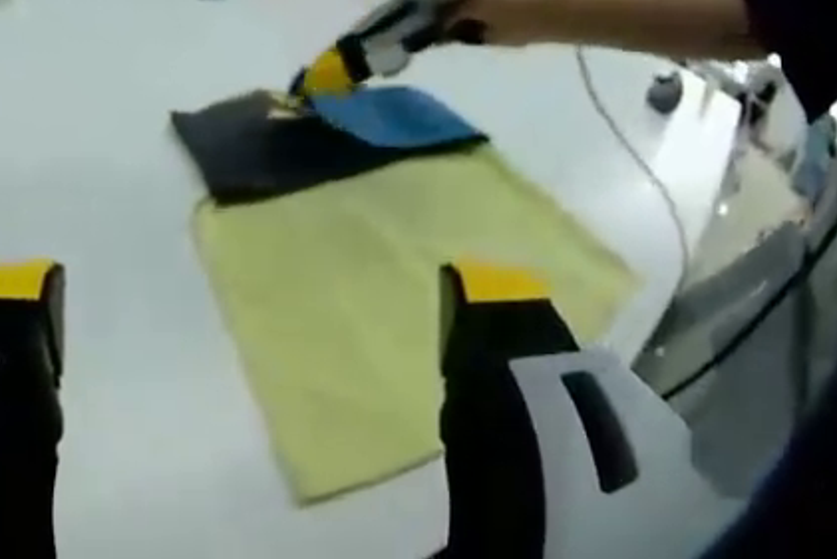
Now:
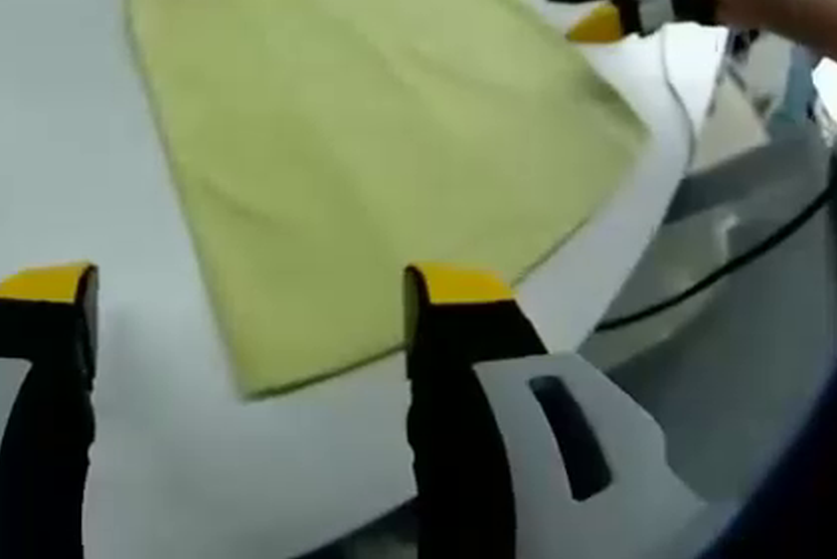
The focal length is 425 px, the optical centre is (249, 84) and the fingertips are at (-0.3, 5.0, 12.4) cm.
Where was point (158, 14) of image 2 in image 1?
[222, 231]
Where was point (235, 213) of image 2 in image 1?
[292, 388]
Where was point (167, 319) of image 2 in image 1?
[234, 457]
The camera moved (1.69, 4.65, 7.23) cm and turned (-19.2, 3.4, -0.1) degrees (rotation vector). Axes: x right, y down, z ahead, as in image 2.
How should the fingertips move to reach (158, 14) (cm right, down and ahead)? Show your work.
In image 1: (222, 231)
Lens distortion: too large to triangulate
Depth ≈ 25.8 cm
Right of the camera ≈ -5.7 cm
Down from the camera ≈ -4.3 cm
Offset = (right, down, depth) - fingertips = (-5.7, -4.3, 25.8) - (-0.3, 5.0, 12.4) = (-5.4, -9.3, 13.4) cm
Between the fingers? no
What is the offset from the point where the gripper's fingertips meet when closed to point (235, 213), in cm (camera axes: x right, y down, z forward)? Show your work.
In image 1: (292, 388)
Lens distortion: too large to triangulate
Depth ≈ 16.8 cm
Right of the camera ≈ -0.6 cm
Down from the camera ≈ 5.3 cm
Offset = (right, down, depth) - fingertips = (-0.6, 5.3, 16.8) - (-0.3, 5.0, 12.4) = (-0.3, 0.3, 4.4) cm
Between the fingers? no
